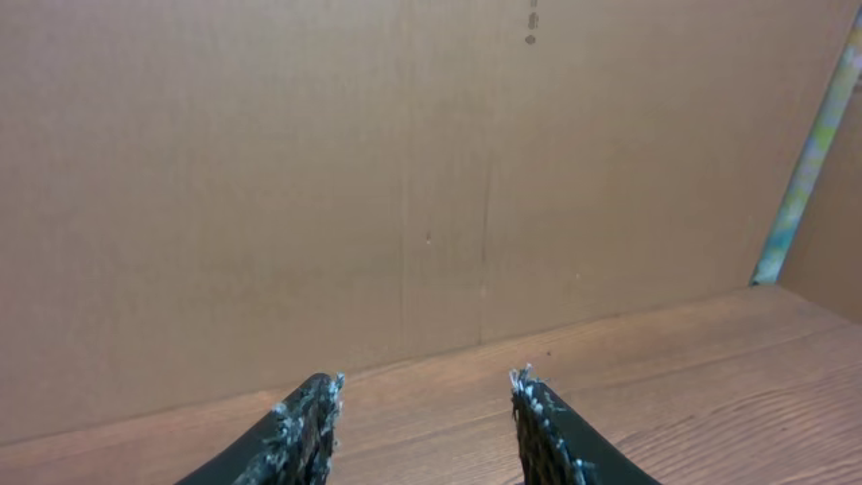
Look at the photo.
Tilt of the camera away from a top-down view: 65 deg
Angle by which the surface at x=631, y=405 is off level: 0 deg
